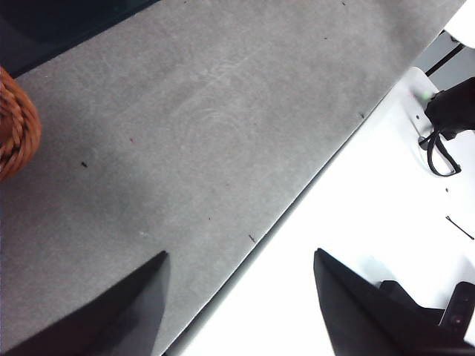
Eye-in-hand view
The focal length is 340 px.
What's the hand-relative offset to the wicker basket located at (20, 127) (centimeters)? Approximately 13.4 cm left, 2.9 cm up and 9.5 cm forward.
